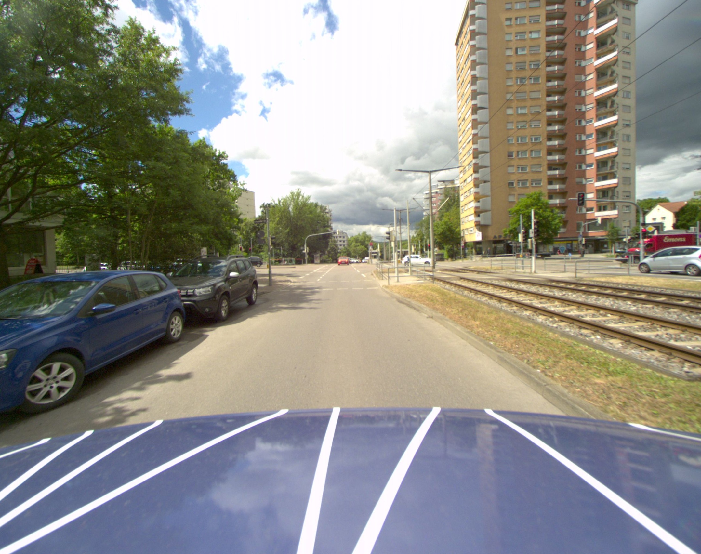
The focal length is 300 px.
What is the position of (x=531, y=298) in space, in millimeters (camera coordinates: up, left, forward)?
(-726, -6330, 10840)

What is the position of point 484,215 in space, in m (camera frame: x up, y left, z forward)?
(11.83, -25.27, 56.93)

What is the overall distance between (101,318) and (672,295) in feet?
50.5

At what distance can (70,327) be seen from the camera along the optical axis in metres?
3.44

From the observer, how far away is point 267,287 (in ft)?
52.3

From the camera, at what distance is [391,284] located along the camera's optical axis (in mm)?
15943

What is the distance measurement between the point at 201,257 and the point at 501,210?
5727 centimetres

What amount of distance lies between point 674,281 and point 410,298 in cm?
1329

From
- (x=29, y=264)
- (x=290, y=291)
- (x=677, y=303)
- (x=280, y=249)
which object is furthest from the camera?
(x=280, y=249)

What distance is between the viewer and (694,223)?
55271mm

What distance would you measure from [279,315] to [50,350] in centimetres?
565

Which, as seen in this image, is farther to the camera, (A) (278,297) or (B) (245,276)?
(A) (278,297)

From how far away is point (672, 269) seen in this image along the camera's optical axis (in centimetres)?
1711

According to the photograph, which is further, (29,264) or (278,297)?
(29,264)

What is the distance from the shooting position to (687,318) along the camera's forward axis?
7695mm

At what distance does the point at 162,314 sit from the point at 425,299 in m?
7.54

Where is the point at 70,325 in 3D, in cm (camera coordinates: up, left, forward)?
(-59, 340, 345)

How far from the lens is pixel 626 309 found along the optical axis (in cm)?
845

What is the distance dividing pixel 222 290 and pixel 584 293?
12438mm

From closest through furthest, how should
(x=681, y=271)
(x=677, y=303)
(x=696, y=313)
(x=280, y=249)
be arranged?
(x=696, y=313) → (x=677, y=303) → (x=681, y=271) → (x=280, y=249)

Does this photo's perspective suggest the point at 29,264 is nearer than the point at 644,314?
No

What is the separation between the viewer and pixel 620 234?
48.8 metres

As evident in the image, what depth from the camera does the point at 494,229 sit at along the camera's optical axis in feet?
190
